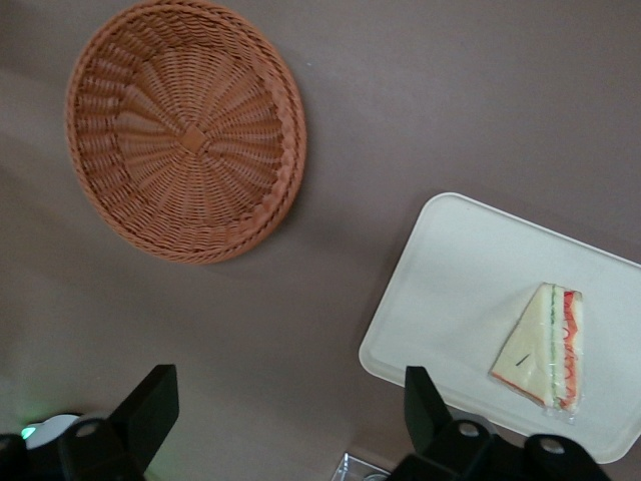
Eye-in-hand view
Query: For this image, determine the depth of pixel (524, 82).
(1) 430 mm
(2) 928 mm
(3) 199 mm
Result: 1
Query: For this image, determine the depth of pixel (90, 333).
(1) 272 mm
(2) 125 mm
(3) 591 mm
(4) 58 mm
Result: 3
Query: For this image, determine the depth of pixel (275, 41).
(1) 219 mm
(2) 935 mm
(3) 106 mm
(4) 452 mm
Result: 4
